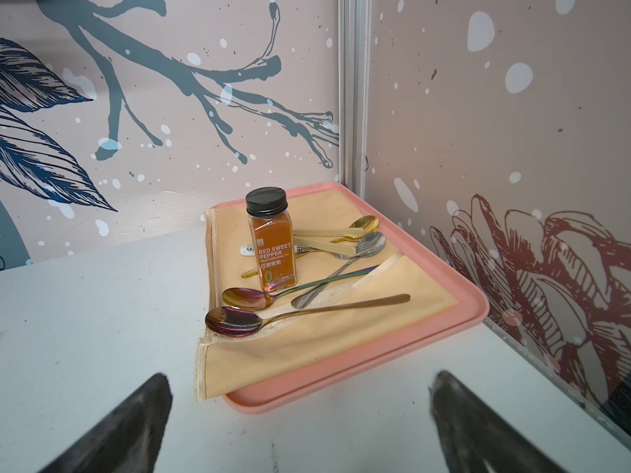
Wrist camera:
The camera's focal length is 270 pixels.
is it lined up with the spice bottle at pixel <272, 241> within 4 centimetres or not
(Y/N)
N

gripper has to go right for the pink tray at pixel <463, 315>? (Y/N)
Y

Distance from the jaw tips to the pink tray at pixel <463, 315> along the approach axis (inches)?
5.3 inches

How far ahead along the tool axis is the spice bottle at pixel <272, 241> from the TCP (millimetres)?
185 millimetres

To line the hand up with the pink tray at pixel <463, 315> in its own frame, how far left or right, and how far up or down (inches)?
right: 6.2 inches, down: 3.6 inches

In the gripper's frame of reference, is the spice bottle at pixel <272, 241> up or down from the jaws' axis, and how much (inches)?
down: 1.7 inches

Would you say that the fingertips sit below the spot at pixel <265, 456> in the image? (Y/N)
N

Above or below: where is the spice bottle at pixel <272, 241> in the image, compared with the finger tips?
above

